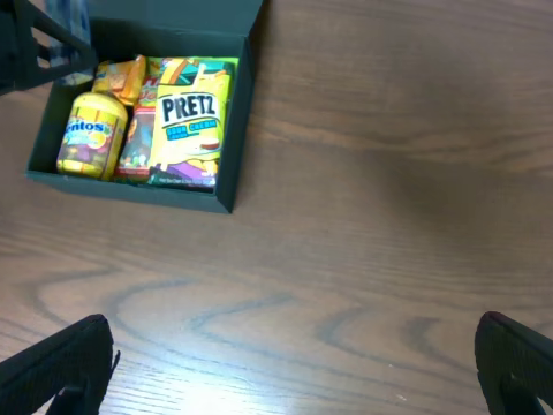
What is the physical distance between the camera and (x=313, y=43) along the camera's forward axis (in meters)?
0.484

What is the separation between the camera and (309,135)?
45.4 cm

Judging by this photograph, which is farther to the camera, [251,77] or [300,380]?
[251,77]

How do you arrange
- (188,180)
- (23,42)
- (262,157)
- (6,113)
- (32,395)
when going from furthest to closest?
1. (6,113)
2. (262,157)
3. (188,180)
4. (23,42)
5. (32,395)

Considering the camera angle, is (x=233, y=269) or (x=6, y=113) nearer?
(x=233, y=269)

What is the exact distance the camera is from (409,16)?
48.7cm

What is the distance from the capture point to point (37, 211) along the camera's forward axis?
44.9 cm

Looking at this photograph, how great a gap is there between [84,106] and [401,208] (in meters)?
0.370

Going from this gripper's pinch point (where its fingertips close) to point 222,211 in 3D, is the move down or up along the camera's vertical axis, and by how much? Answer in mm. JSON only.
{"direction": "up", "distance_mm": 30}

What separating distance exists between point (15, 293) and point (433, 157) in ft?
1.664

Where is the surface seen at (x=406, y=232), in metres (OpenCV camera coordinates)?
(0.148, 0.028, 0.421)

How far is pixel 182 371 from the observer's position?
39.9cm

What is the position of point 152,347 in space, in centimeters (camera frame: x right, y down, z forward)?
(-13.3, 15.1, 40.6)

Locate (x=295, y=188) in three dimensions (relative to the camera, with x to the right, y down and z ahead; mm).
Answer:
(23, -22, 439)

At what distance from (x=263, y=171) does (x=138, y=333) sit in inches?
8.96

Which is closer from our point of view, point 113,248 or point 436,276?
point 436,276

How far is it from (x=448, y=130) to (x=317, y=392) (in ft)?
1.103

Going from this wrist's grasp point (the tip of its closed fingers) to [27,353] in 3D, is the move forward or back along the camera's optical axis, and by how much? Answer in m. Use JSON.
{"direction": "back", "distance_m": 0.018}

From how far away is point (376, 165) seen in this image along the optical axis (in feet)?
1.446

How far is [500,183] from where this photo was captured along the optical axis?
0.428m

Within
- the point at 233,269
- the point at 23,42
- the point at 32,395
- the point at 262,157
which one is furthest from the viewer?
the point at 262,157

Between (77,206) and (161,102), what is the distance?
0.542 feet

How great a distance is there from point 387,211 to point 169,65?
296 mm

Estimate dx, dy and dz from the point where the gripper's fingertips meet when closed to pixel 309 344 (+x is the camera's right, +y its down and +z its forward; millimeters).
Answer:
(33, 111, 304)

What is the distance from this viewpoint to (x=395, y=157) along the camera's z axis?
1.450ft

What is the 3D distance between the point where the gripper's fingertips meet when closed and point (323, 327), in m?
0.325

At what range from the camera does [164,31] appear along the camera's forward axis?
0.409 meters
